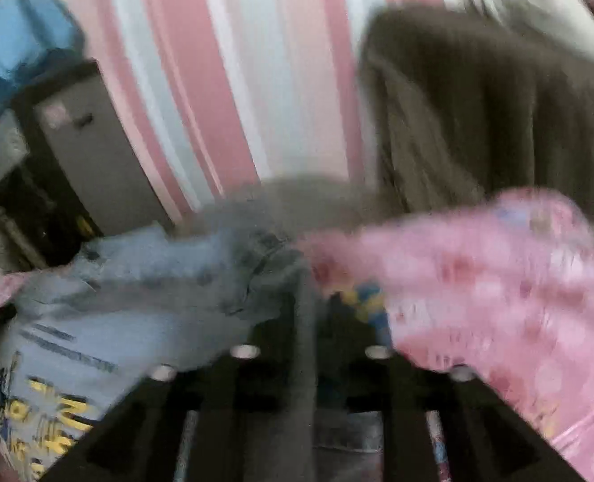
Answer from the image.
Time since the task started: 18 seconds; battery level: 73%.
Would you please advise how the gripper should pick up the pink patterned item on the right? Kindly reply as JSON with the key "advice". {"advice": "Pinch a loose fold gently, close the jaws, and lift slowly so that it does not snag or drag nearby items."}
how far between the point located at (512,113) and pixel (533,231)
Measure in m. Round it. 0.11
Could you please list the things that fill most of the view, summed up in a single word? Fabrics
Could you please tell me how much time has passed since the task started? 18 seconds
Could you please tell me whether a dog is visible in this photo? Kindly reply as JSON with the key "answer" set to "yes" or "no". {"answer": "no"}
